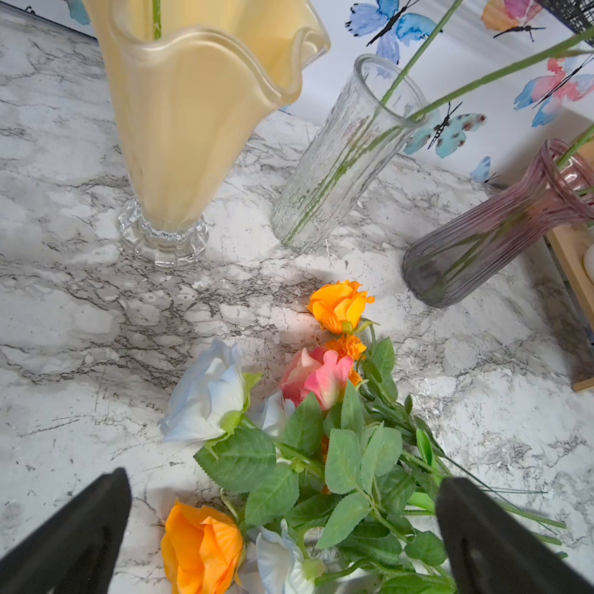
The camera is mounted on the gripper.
If someone denied that the yellow ruffled vase at pixel x=196, y=83 is farther from the camera than the purple vase at pixel x=467, y=250, would they be right or wrong? -> Right.
If the two objects were actually the same size, which would look bigger in the image, the pale blue-white rose at pixel x=210, y=390 or the purple vase at pixel x=467, y=250? -> The pale blue-white rose.
If a tool sweeps the purple vase at pixel x=467, y=250 leftward in the camera image, does the purple vase at pixel x=467, y=250 get closer to the pale blue-white rose at pixel x=210, y=390? -> Yes.
If the purple vase at pixel x=467, y=250 tows the pale blue-white rose at pixel x=210, y=390 behind it, which way is the pair heading in the image, right or left? -> Right.
To group a napkin with the orange rose at pixel x=203, y=543, which side of the photo, left or right, should it be placed on? -> Left.
If I slice the image with a vertical cut through the gripper, which piece, right or left, would contain the yellow ruffled vase at pixel x=196, y=83? -> Left.
